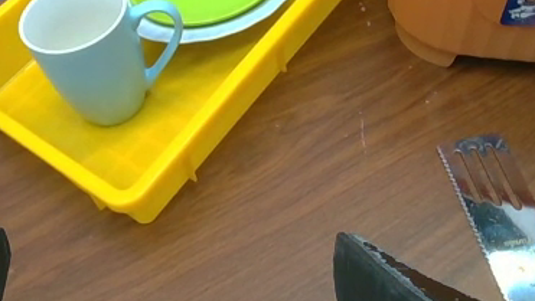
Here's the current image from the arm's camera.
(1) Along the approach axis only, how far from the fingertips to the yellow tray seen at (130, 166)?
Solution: Around 21.5 cm
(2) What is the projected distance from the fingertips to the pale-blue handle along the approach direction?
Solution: Around 27.5 cm
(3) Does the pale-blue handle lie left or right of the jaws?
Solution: Left
